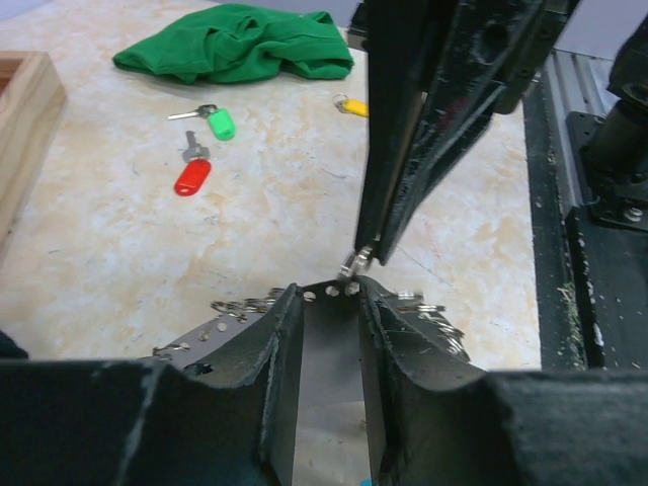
The distance from the camera to the point at <200, 113> is 426 millimeters.
The distance of the point at <53, 66> from the point at <126, 285> is about 273 millimeters.
The straight-line distance between the point at <527, 171> and the point at <360, 155> is 175 millimeters.
A string stretched from the point at <256, 215> to the point at <200, 113> would measure 166 millimeters.
The distance from the camera to the point at <527, 171> comes out to 410 millimeters.
